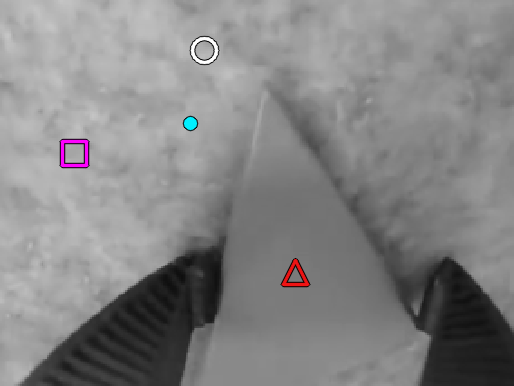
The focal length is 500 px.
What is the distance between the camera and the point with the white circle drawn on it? 9.7 cm.
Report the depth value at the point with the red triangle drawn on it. 11.3 cm.
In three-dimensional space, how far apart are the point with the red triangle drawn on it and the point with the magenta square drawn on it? 5.5 cm.
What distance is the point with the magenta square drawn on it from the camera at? 10.6 cm.
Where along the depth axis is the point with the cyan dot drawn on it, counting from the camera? 10.4 cm.
